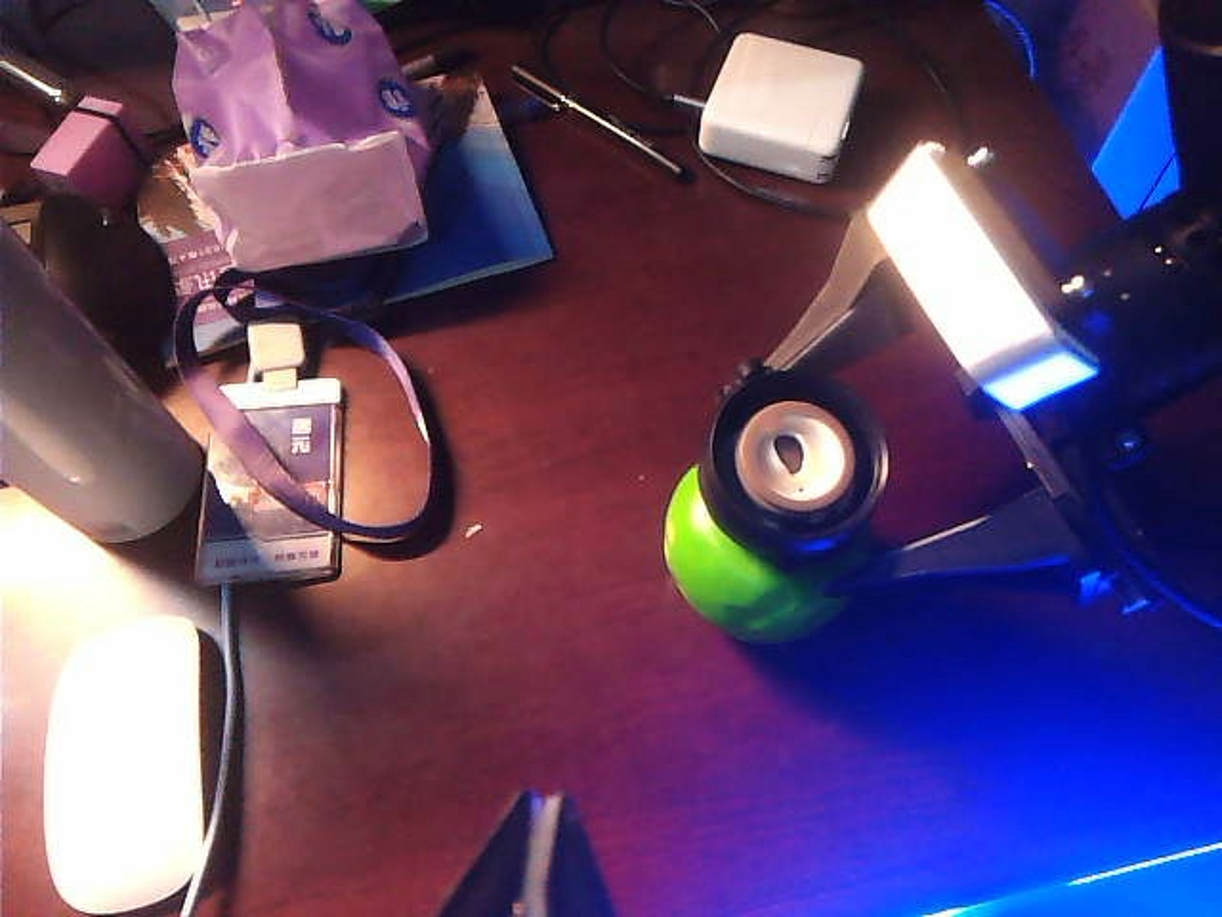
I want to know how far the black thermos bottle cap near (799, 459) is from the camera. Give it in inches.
11.7 inches or so.
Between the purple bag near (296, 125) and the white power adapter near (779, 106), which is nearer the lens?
The purple bag, by the look of it.
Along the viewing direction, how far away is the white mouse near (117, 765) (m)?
The camera is 0.341 metres from the white mouse near (117, 765).
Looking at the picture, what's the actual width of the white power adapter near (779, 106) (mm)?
That'd be about 79 millimetres.
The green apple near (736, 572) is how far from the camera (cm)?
I'd estimate 31.3 centimetres.
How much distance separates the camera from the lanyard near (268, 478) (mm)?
Somewhere near 404 millimetres.
